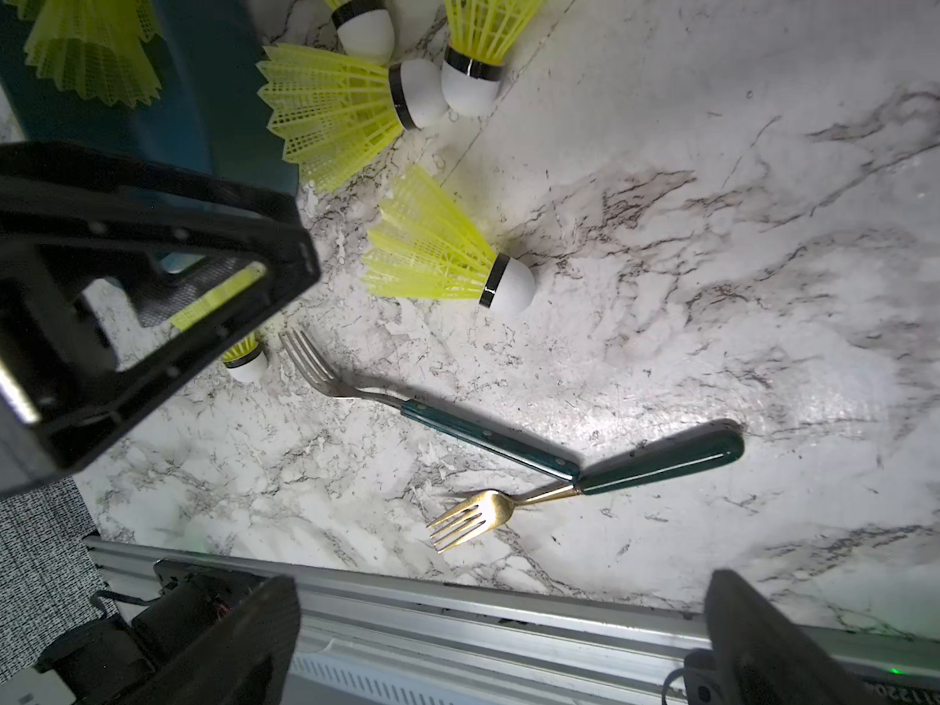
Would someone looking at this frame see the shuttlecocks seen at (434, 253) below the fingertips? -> no
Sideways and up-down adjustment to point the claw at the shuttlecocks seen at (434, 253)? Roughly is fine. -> left 32 millimeters, up 44 millimeters
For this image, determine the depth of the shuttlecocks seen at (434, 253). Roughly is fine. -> around 195 millimeters
